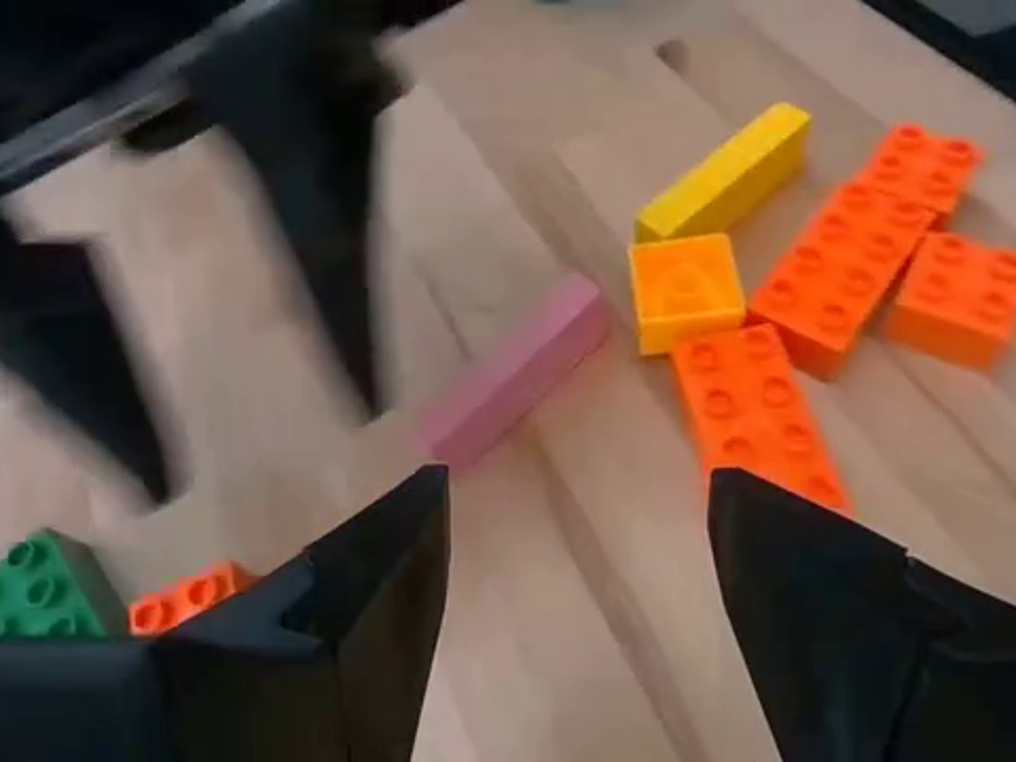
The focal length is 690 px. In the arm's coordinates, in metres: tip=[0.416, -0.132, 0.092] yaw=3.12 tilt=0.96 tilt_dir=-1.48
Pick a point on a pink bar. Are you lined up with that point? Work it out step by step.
Pink bar: at (517, 371)
Where the gripper would land if lowered vertically: (617, 650)
Gap right in the picture ≈ -0.023 m
Gap up in the picture ≈ 0.076 m
Picture right, in the arm's axes = (cos(yaw), sin(yaw)) = (cos(3.12), sin(3.12)) = (-1.000, 0.022)
Picture up, in the arm's axes = (-sin(yaw), cos(yaw)) = (-0.022, -1.000)
Move = gap right × picture right + gap up × picture up = -0.023 × (-1.000, 0.022) + 0.076 × (-0.022, -1.000) = (0.021, -0.077) m
Target = tip + move = (0.416, -0.132) + (0.021, -0.077) = (0.437, -0.209) m
Length of the move = √(0.021² + (-0.077)²) = 0.080 m
Lined up (within 0.02 m)? 0.080 ≥ 0.02, so no
